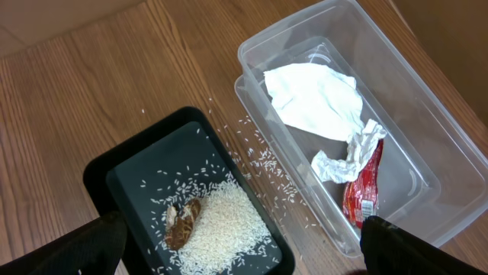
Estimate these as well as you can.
From the fingertips, the distance to the black tray @ (168, 147) comes to 0.313 m.
The lateral move that lines the hand up with the red wrapper @ (360, 202) is 0.167 m right.
For the fingertips to be even with the red wrapper @ (360, 202), the arm must advance 0.210 m.
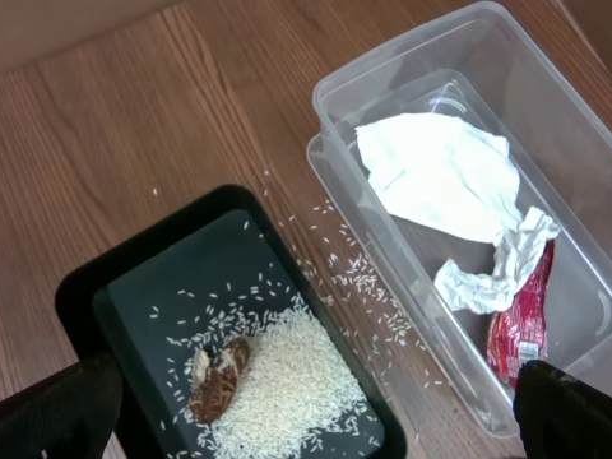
From the fingertips, the distance to the red snack wrapper @ (518, 339) comes to 0.305 m.
The lateral move that lines the hand up with the white napkin @ (444, 179) is 0.117 m right.
For the fingertips to be even with the white napkin @ (444, 179), the arm must advance 0.302 m.
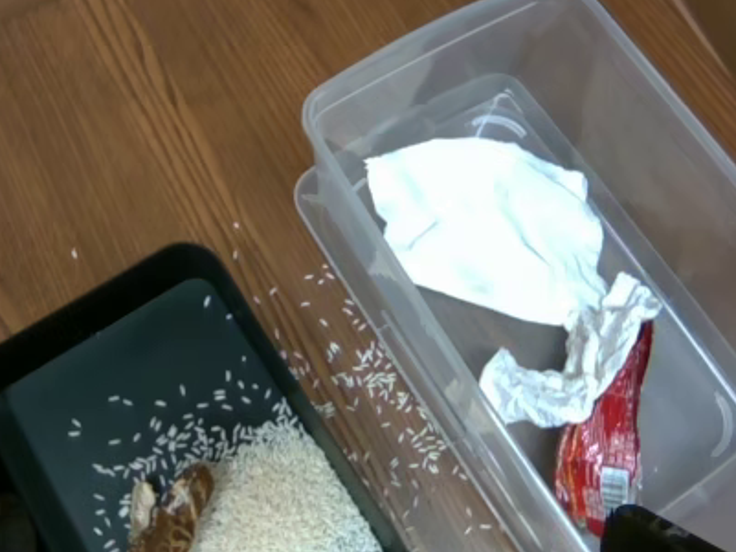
From the fingertips, the distance to the white napkin @ (494, 228) comes to 0.329 m.
The lateral move that lines the hand up with the red snack wrapper @ (597, 474) is 0.161 m right.
For the fingertips to be even with the red snack wrapper @ (597, 474), the arm must advance 0.198 m.
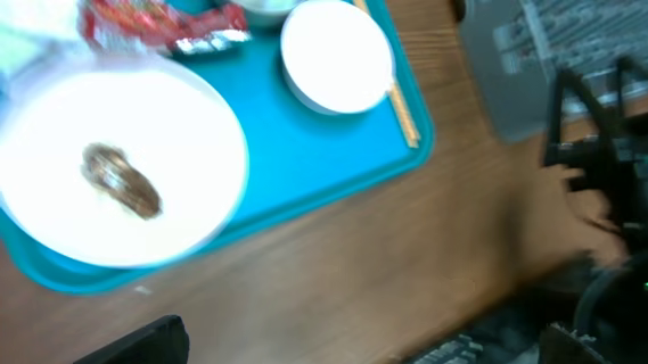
From the fingertips, the distance to the grey dish rack @ (527, 38) comes to 0.444 m.
The lateral move that lines the hand up with the white plate @ (130, 102) is 0.209 m left.
For the fingertips to be even with the white plate @ (130, 102), the arm must advance 0.262 m.
